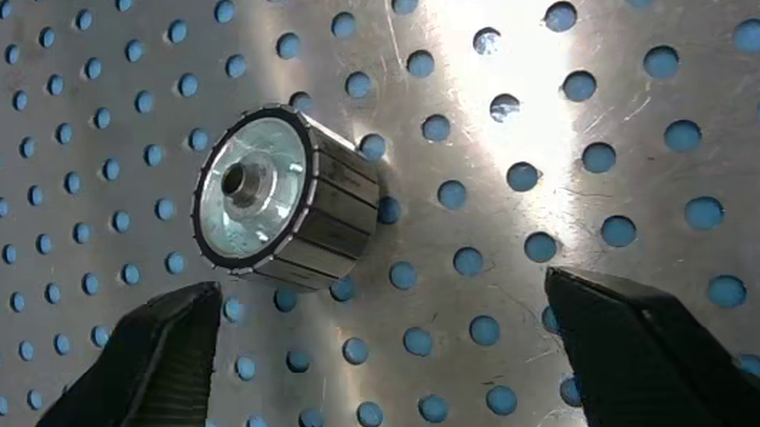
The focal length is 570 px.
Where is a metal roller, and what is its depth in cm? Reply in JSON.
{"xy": [287, 192], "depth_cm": 14.9}
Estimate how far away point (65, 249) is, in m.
0.229
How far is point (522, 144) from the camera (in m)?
0.162
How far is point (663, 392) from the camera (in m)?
0.069
